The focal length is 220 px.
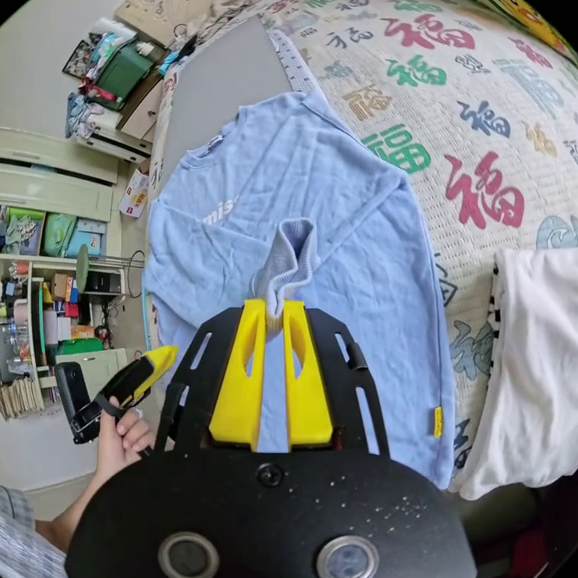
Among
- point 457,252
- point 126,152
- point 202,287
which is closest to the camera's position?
point 457,252

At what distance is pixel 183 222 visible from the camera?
1.801 feet

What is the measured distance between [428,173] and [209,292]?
1.580 feet

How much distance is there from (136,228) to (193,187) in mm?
2071

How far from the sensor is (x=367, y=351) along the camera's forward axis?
324mm

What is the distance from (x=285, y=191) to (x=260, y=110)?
0.27 m

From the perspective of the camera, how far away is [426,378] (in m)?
0.28

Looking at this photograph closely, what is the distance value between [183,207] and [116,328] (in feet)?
8.75

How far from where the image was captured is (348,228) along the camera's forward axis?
0.34 metres

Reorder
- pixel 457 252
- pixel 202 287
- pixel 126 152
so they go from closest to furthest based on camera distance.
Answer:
pixel 457 252, pixel 202 287, pixel 126 152

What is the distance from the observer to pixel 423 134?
0.975 feet

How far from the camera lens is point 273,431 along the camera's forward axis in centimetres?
38.7

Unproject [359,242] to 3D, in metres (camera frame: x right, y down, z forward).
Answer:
(0.113, -0.074, 0.337)

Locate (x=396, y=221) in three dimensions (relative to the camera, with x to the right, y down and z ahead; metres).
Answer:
(0.169, -0.108, 0.315)

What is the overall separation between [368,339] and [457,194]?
277mm

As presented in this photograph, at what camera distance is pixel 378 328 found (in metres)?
0.32

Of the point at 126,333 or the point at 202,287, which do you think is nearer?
the point at 202,287

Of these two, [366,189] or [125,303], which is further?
[125,303]

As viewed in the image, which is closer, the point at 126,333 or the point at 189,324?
the point at 189,324

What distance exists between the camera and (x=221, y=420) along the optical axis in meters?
0.06

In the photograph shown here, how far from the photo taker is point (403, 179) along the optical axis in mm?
306

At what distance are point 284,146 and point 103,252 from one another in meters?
2.86

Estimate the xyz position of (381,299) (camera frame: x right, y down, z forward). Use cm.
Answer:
(14.1, 1.5, 32.0)
